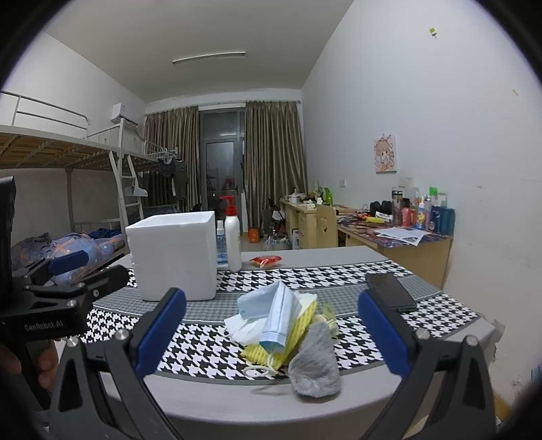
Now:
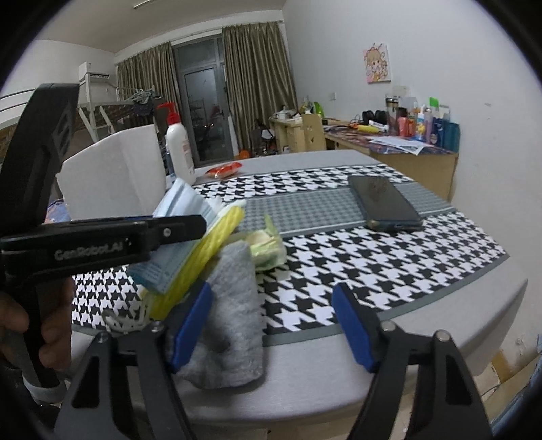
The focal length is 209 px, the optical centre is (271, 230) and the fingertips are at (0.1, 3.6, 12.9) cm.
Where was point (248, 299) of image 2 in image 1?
[331, 351]
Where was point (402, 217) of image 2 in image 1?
[403, 303]
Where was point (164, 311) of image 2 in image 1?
[281, 362]
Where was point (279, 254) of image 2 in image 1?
[335, 329]
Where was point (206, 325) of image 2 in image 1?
[314, 365]
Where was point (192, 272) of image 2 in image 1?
[296, 338]
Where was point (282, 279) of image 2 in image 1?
[335, 343]
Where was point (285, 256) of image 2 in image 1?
[337, 330]
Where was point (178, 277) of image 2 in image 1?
[289, 341]
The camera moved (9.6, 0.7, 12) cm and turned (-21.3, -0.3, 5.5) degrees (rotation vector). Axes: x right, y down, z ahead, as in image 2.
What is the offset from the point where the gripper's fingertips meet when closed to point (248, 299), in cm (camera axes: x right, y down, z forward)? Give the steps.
Same point in image 1: (331, 351)
Lens distortion: too large to triangulate
Depth by eye ~ 12.3 cm
Right of the camera = (x - centre x) * depth / focal length = (248 - 271) * 12.3 / 209 = -1.4 cm
Down from the camera = (y - centre y) * depth / focal length = (299 - 230) * 12.3 / 209 = 4.1 cm
From the fingertips = (right, down, depth) - fingertips = (-1.4, 4.1, 12.3) - (0.1, 3.6, 12.9) = (-1.5, 0.5, -0.6) cm
If I closed now, would that point be between the fingertips? yes
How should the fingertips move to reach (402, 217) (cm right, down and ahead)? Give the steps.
Same point in image 1: (403, 303)
Lens distortion: too large to triangulate
Depth by eye ~ 21.6 cm
Right of the camera ~ 15.8 cm
Down from the camera ~ -1.7 cm
From the fingertips = (right, down, depth) - fingertips = (15.8, -1.7, 21.6) - (0.1, 3.6, 12.9) = (15.7, -5.3, 8.7) cm
If I closed now, would that point be between the fingertips? no
